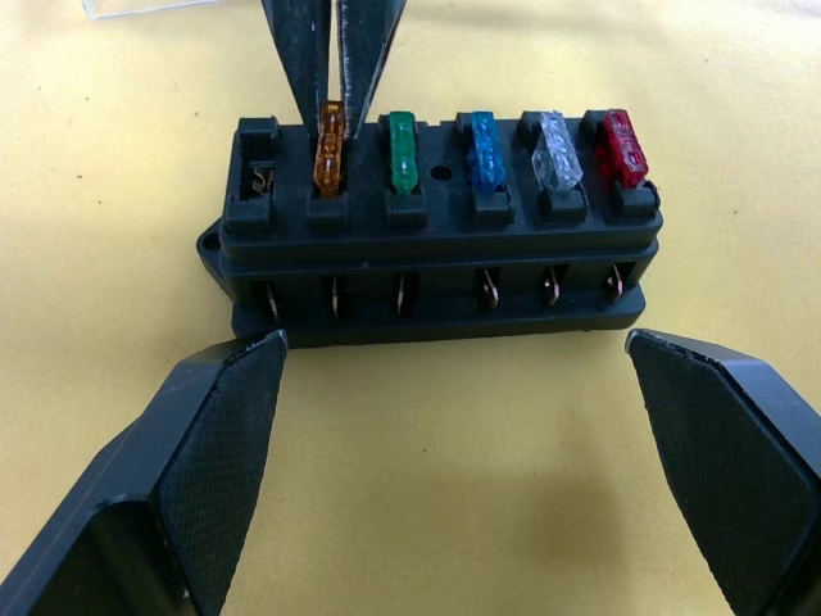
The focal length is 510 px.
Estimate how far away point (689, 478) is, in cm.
7.9
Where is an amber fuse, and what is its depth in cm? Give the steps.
Pixel: (327, 163)
Endpoints: (326, 197), (334, 101)
Size in the image = √((334 − 326)² + (197 − 101)²) = 96 px
True size ≈ 2.0 cm
Depth = focal length × true size ÷ size in the image = 510 × 2.0 ÷ 96 = 10.6 cm
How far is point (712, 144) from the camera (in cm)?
16.1
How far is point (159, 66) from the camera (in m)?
0.168
